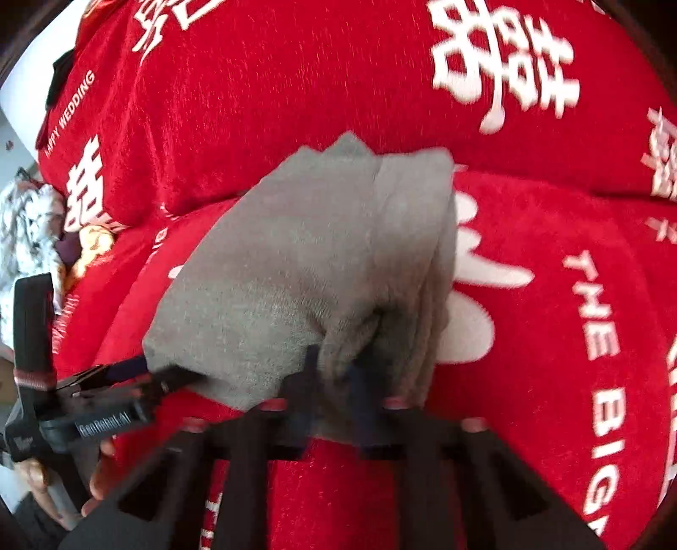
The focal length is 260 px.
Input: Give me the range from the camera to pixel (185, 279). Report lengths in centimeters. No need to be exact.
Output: 18 centimeters
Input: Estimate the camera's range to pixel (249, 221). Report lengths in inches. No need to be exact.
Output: 8 inches
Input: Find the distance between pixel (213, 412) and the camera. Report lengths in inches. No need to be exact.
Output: 7 inches
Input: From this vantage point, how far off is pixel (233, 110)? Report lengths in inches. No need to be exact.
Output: 10 inches
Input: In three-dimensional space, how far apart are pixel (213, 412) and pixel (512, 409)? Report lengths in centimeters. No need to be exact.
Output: 20 centimeters
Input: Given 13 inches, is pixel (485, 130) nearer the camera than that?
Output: yes
